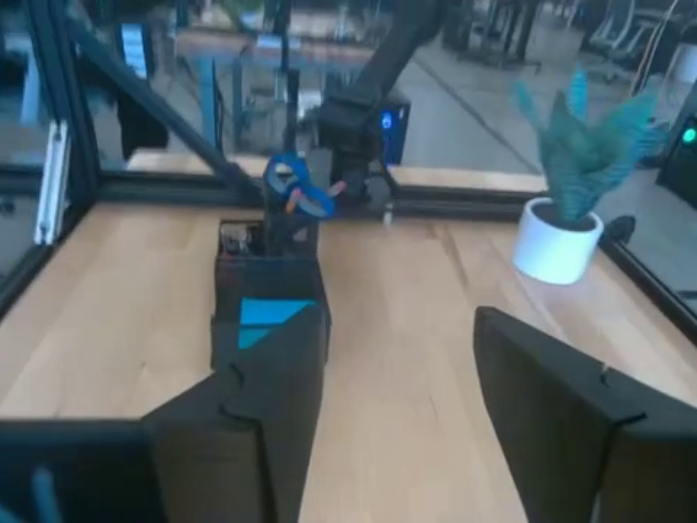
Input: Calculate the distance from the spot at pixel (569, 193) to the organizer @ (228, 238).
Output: 39.6 centimeters
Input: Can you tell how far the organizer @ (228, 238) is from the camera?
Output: 54.0 centimeters
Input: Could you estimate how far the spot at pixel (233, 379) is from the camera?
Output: 7.2 centimeters
